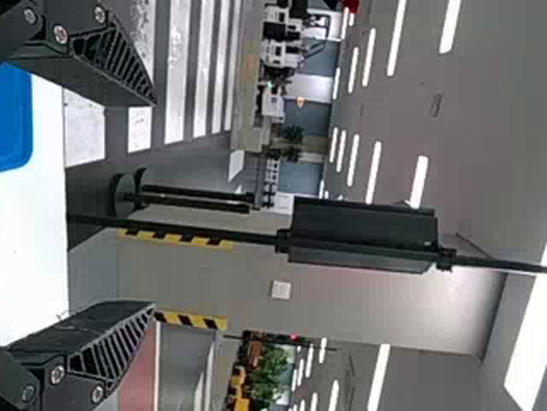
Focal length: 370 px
how much deeper in the frame is pixel <247, 117> than pixel <363, 247>
(Unit: feet)
=> by 16.6 feet
How much farther from the viewer is pixel <294, 387> than pixel <546, 358>, in feet?
=> It's 25.0 feet farther away.
Is pixel <513, 357> more than 6 feet from where the picture was taken?
=> Yes
Let me know the depth of pixel <462, 285>. (Unit: feet)
=> Roughly 8.0 feet.
Find the depth of pixel <539, 136>. (Unit: feet)
=> 7.3 feet or so.
From pixel <247, 117>, how far is pixel <363, 247>, in feet?
=> I get 17.8 feet.
Kindly provide the distance between pixel <462, 285> and pixel <546, 358>. (Unit: feet)
=> The distance is about 2.0 feet.
